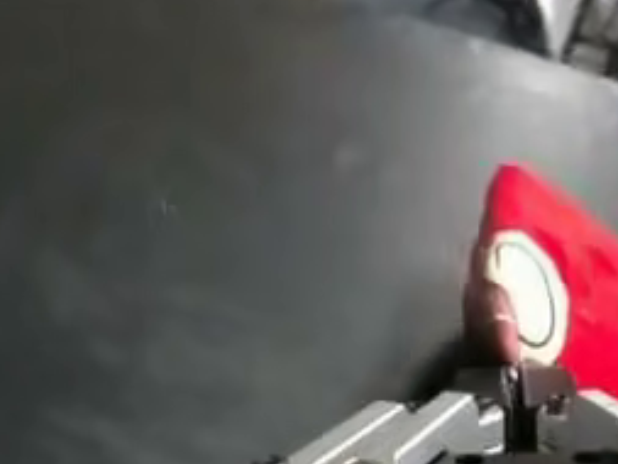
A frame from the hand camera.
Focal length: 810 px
Question: Find the distance between point 282,367 and point 91,157. I need it in centimetres.
Answer: approx 12 centimeters

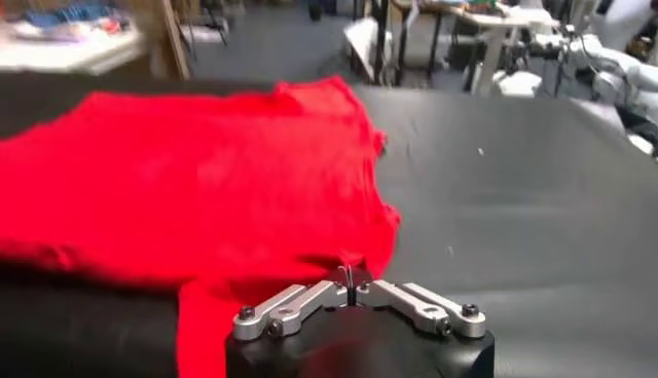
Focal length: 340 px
Question: Find the distance between point 247,285 and point 483,306. I need it in centimetres.
Answer: approx 18 centimeters

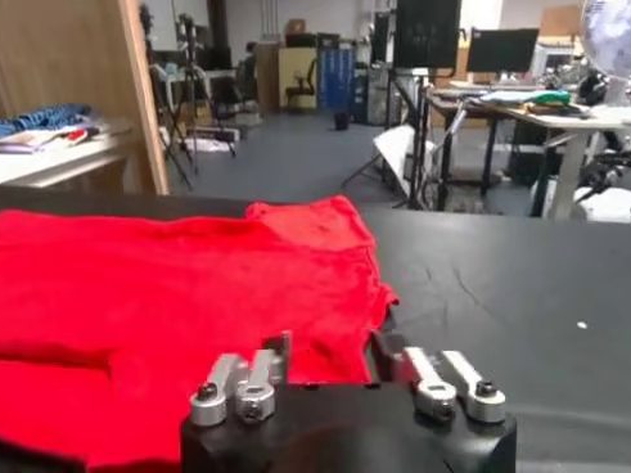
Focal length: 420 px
Question: Find the distance between the shirt at pixel 130,289 and point 115,280. I need it in centimetres.
Answer: approx 3 centimeters

